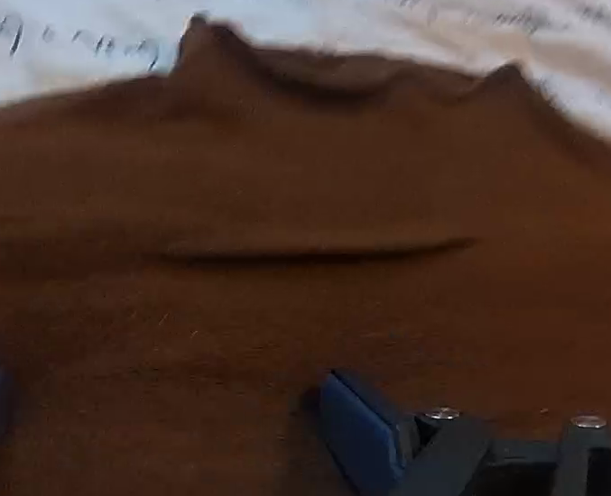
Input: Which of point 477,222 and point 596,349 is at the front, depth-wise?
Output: Point 596,349.
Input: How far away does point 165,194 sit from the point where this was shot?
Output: Approximately 19.5 cm.
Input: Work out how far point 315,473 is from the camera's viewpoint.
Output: Approximately 14.1 cm.
